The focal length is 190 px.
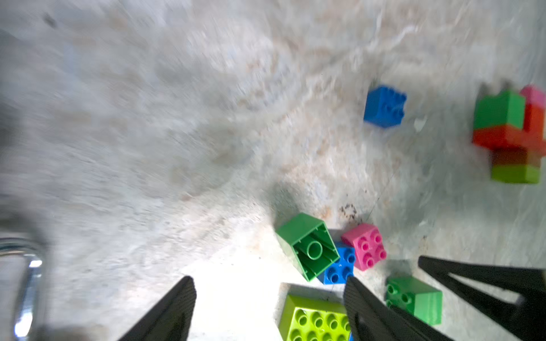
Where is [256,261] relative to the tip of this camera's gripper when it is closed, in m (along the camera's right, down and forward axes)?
(-0.012, 0.025, 0.080)

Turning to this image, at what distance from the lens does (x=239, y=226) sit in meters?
0.17

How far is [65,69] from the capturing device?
13.7 cm

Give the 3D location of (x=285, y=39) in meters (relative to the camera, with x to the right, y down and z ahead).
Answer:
(0.016, -0.122, 0.185)

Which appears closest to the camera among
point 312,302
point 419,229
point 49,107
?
point 49,107

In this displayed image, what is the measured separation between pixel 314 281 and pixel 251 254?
0.07 meters

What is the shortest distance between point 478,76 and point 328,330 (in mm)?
365

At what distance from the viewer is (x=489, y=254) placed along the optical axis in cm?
26.9

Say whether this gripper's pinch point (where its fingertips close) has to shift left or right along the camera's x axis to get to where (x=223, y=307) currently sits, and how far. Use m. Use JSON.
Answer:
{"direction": "left", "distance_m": 0.041}

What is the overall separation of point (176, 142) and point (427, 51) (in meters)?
0.31

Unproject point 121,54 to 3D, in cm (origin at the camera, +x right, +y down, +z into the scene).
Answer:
(-11.4, -8.6, 14.7)

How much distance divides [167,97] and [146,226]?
98mm

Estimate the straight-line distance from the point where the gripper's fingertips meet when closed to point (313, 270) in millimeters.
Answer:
67

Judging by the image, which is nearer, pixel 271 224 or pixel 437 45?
pixel 271 224

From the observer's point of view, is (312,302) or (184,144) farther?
(312,302)

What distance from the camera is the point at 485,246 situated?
266 millimetres

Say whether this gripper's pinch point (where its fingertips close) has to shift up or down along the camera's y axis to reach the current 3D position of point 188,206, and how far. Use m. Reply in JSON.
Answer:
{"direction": "up", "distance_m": 0.025}

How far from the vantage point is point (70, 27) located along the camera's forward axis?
0.14 m

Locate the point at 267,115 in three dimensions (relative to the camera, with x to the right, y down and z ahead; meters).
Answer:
(-0.002, -0.051, 0.179)

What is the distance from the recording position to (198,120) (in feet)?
0.53

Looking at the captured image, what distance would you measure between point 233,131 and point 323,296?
17.8 cm

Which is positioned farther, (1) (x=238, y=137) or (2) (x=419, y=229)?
(2) (x=419, y=229)

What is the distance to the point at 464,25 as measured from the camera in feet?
0.85

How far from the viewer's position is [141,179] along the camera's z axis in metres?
0.15

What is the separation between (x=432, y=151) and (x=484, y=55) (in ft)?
0.54

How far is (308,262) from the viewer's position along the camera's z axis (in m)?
0.16

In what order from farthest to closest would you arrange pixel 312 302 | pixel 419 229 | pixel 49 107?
pixel 419 229
pixel 312 302
pixel 49 107
